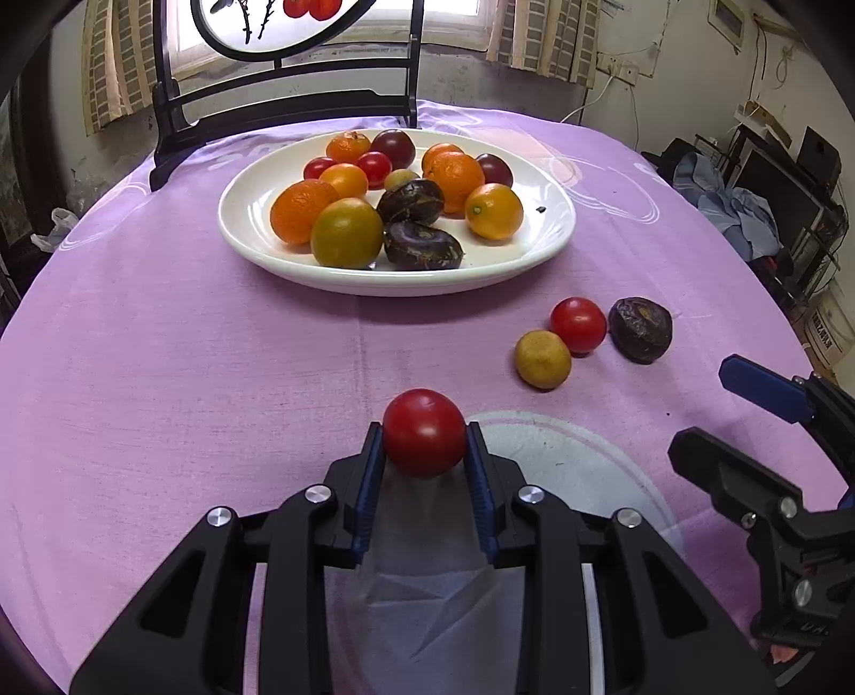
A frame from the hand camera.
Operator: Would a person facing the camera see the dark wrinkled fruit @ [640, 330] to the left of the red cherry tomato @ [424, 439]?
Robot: yes
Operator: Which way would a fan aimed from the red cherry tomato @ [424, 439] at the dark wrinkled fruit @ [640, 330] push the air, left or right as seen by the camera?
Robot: right
